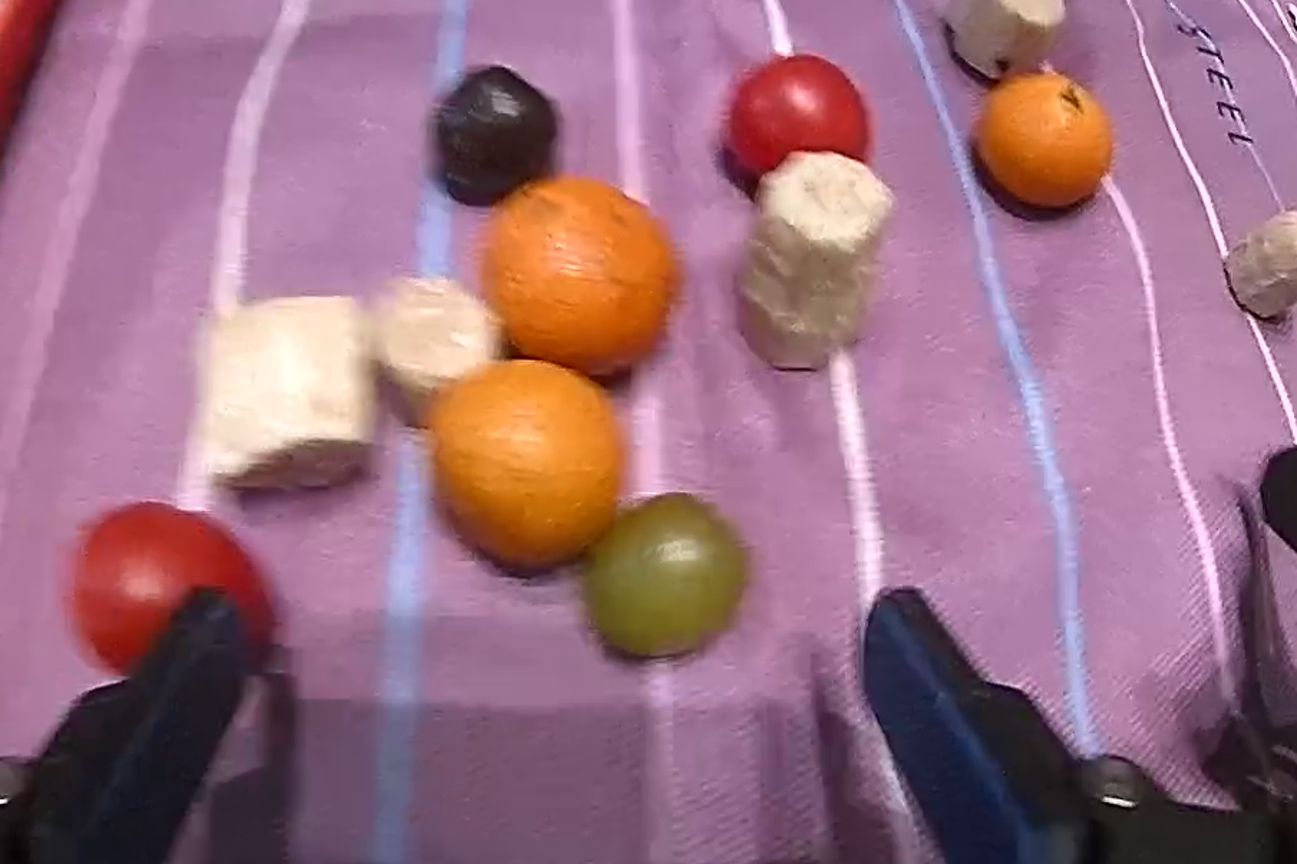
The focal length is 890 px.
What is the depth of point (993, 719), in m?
0.08
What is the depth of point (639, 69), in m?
0.20
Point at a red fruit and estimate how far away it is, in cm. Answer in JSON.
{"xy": [147, 553], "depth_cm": 12.3}
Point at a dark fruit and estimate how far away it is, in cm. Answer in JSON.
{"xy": [498, 125], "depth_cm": 17.5}
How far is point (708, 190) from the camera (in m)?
0.19
